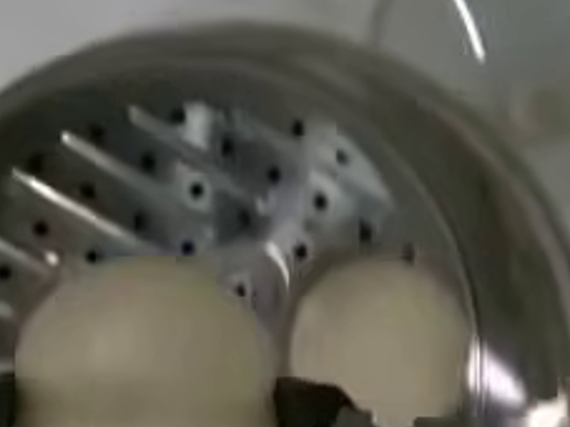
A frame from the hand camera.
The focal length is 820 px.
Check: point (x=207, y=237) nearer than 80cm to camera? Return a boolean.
true
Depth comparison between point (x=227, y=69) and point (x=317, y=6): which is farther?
point (x=317, y=6)
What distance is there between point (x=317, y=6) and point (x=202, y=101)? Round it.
20cm
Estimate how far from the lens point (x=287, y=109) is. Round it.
37cm
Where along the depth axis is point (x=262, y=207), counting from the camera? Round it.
37cm
